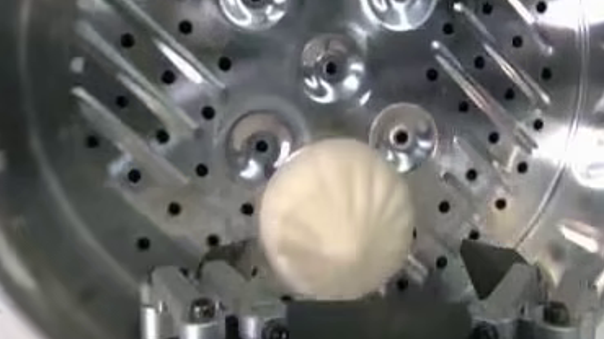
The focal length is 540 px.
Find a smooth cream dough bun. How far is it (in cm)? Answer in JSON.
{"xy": [335, 214], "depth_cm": 24.5}
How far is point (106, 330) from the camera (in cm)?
23.5
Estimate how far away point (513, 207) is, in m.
0.30
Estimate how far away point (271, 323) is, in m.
0.15
